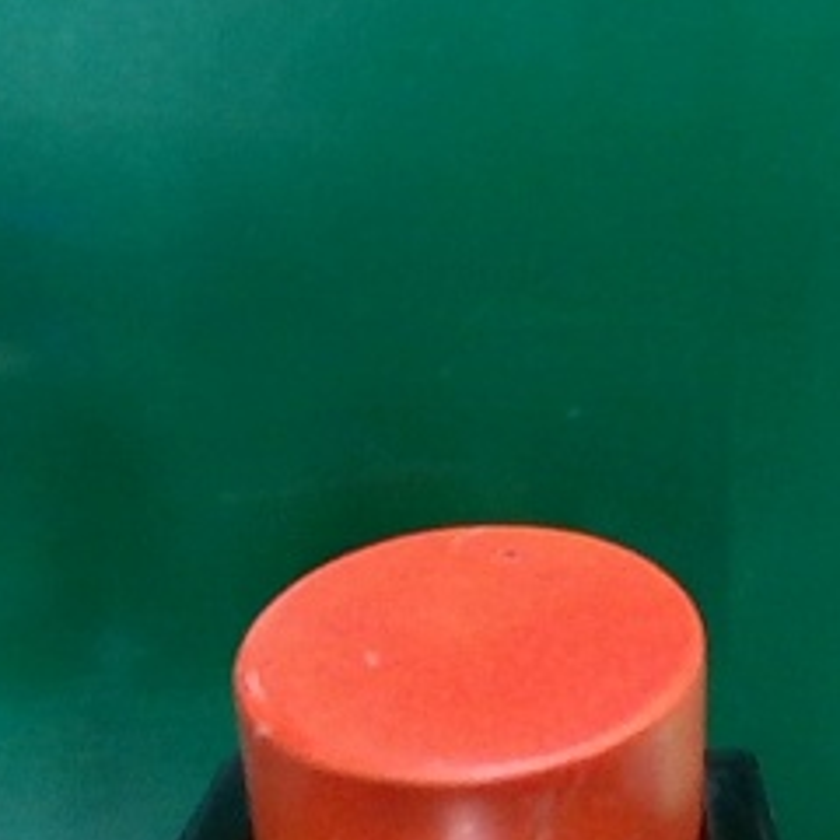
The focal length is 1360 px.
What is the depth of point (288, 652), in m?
0.132
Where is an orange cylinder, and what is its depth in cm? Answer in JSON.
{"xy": [470, 701], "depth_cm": 12.6}
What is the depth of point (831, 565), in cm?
18.2
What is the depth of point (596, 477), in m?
0.172
